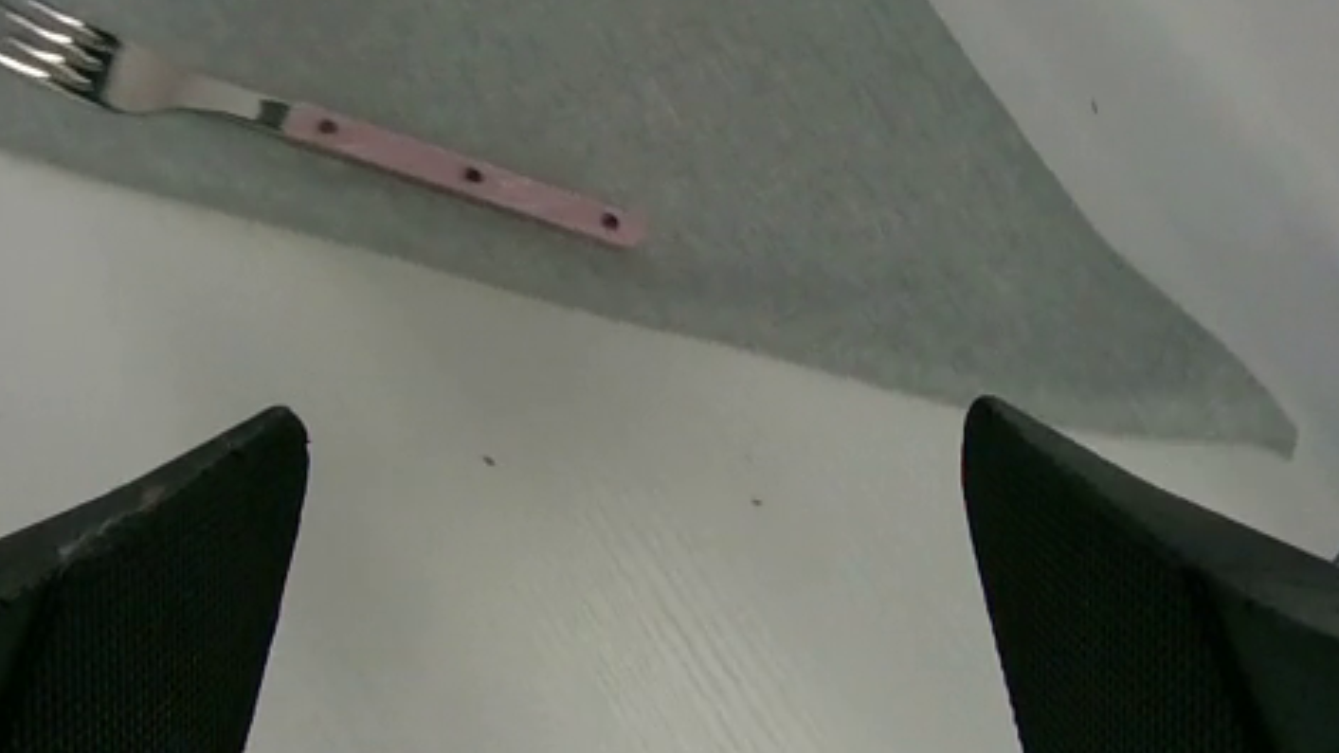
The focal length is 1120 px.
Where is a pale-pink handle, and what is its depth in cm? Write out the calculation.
Pixel: (319, 129)
Edge pixels: (283, 117), (643, 234)
Apparent span = sqrt((643 - 283)**2 + (234 - 117)**2) = 379 px
Real span ~ 12.0 cm
Distance from the camera = focal length * real span / apparent span = 1120 * 12.0 / 379 = 35.5 cm
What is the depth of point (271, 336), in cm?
33.1
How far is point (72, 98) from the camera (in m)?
0.333
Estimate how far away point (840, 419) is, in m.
0.378
